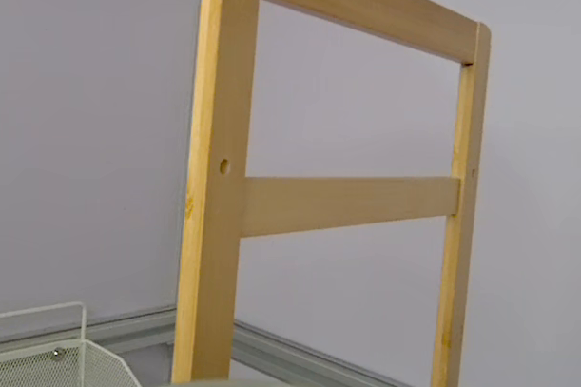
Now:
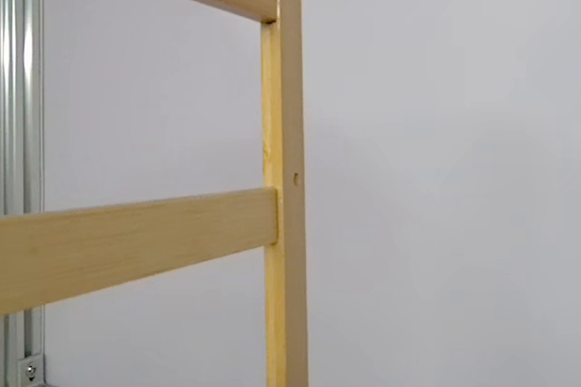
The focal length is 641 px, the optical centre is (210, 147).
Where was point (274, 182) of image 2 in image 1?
[459, 173]
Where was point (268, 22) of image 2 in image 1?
[466, 64]
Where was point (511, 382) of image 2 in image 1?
out of view
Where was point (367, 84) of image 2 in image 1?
[524, 99]
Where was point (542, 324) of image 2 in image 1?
out of view
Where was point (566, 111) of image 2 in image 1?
out of view
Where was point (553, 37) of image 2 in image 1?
out of view
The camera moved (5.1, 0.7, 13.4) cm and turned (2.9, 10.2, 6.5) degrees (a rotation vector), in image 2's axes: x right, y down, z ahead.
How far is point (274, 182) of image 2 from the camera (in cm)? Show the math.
Match in image 1: (459, 173)
Lens distortion: small
With the camera's turn undone = (459, 173) rotated by (-2.9, -10.2, -6.5) degrees = (339, 183)
Shift in x = 339 - 274 = 65 px
Pixels from centre = 339 - 210 = 129 px
Depth = (focal length * move right - pixels from centre * move ahead) / shift = (641 * 5.1 - 129 * 13.4) / 65 = (3269.1 - 1728.6) / 65 = 1540.5 / 65 = 23.7 cm
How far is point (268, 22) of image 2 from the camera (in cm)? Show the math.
Match in image 1: (466, 64)
Lens distortion: small, but non-square pixels can throw off triangulation
Depth: about 24.1 cm
